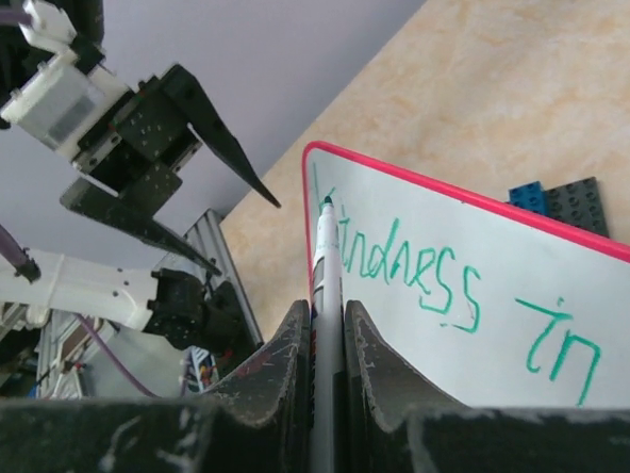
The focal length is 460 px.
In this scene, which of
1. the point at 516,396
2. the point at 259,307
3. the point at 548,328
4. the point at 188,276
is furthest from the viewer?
the point at 259,307

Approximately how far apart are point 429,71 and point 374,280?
1.510 feet

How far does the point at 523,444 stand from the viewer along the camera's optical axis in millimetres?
30

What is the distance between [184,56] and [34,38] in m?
0.474

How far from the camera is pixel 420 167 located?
23.87 inches

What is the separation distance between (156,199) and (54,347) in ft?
2.931

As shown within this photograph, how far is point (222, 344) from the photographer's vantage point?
66.7cm

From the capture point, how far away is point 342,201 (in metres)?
0.347

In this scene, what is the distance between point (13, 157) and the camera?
0.745 metres

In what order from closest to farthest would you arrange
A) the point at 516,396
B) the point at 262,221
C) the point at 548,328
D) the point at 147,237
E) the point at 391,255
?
the point at 548,328 → the point at 516,396 → the point at 391,255 → the point at 147,237 → the point at 262,221

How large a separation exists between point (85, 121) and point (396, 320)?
23.8cm

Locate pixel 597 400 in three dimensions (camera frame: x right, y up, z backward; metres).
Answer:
(0.133, -0.077, -0.205)

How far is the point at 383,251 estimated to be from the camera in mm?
320

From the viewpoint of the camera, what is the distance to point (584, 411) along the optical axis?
0.032 meters

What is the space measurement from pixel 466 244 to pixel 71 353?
3.284ft

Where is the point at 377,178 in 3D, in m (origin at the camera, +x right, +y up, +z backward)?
(0.042, 0.038, -0.304)

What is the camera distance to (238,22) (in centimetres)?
74.4

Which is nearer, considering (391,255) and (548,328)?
(548,328)

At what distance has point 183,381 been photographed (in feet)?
2.356

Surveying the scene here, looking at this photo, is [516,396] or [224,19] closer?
[516,396]

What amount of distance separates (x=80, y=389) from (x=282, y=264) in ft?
1.651

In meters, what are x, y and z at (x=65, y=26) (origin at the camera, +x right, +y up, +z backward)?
(-0.158, 0.134, -0.304)
